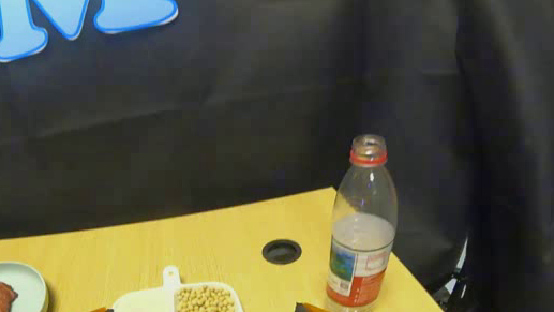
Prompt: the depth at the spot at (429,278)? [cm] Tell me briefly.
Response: Looking through the camera, the spot at (429,278) is about 72.2 cm away.

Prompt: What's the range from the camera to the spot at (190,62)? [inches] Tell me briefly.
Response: The camera is separated from the spot at (190,62) by 21.5 in.

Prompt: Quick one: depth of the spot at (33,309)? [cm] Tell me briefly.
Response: Seen from the camera, the spot at (33,309) lies at a depth of 31.9 cm.

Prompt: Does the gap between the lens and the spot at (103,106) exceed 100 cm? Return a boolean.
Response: false

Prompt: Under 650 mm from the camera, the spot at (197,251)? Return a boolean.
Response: true

